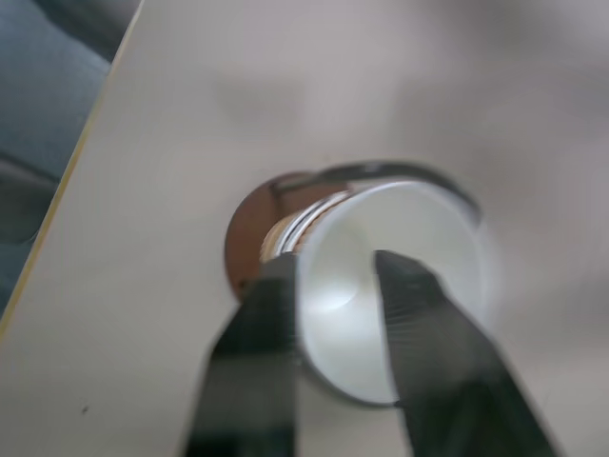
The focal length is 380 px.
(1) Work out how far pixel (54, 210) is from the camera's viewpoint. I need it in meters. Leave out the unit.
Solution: 0.22
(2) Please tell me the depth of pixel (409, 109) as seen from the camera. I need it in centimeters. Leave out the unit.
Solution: 28
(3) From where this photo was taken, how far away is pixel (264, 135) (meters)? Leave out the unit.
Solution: 0.25
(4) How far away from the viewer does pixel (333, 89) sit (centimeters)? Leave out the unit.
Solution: 26
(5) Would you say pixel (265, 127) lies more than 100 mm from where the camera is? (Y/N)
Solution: Y.
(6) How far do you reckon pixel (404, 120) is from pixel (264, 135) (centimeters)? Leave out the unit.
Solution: 11
